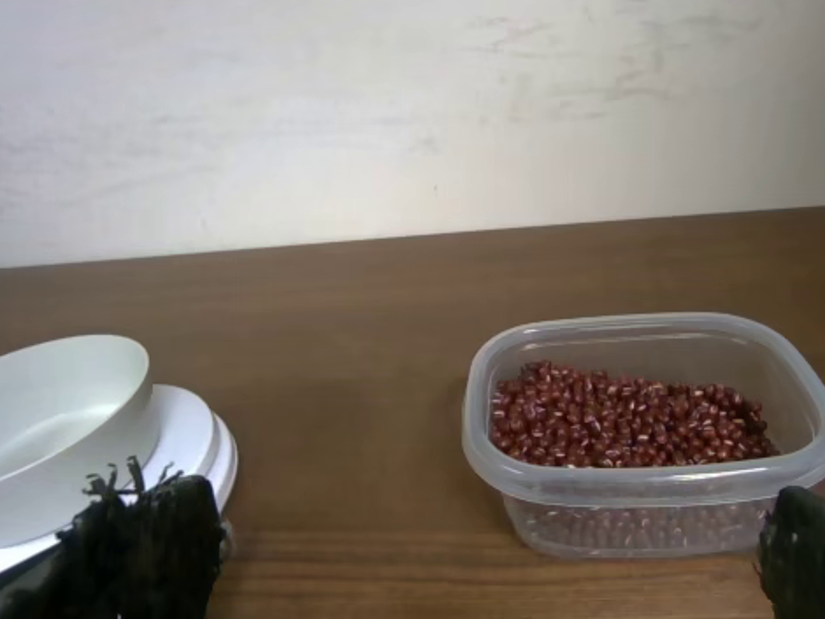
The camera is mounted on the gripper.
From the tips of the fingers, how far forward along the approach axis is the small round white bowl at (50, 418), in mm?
196 millimetres

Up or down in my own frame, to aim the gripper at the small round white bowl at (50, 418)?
down

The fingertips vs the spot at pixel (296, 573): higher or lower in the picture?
higher

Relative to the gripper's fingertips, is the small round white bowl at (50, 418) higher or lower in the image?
higher

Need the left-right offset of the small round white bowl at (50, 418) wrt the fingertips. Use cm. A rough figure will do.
26 centimetres left

